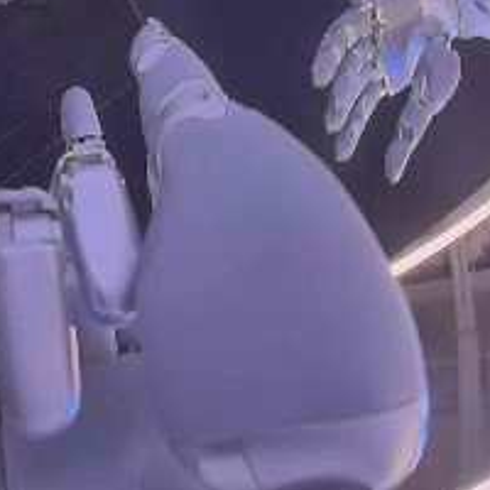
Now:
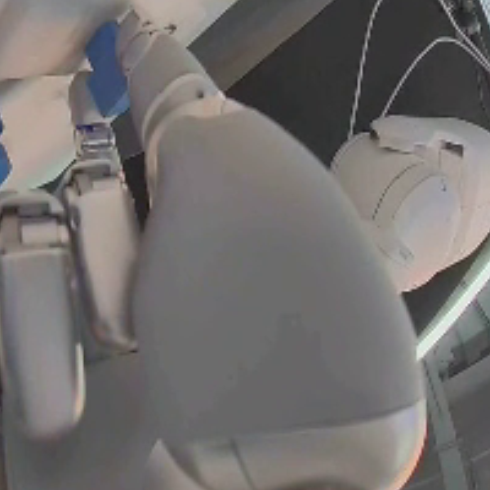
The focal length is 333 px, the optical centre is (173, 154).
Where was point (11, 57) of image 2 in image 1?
out of view
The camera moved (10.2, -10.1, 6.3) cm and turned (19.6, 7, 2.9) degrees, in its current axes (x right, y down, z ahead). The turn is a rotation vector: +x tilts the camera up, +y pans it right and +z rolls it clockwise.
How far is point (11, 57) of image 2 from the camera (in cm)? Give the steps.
In image 1: out of view, so can't triangulate
Depth by eye: about 10.7 cm
